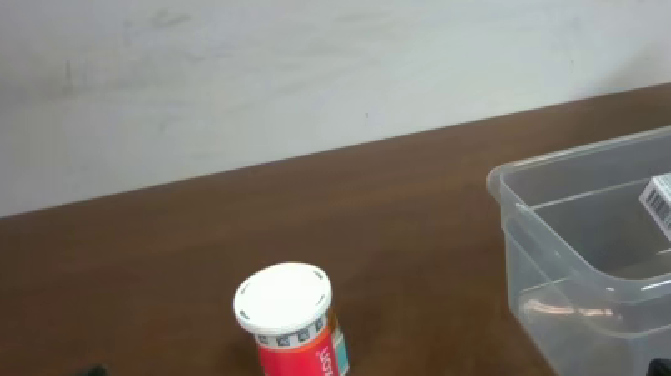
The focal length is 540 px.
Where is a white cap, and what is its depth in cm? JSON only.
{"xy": [283, 296], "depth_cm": 18.3}
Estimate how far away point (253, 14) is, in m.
0.55
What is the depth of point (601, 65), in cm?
68.0
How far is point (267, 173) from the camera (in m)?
0.60
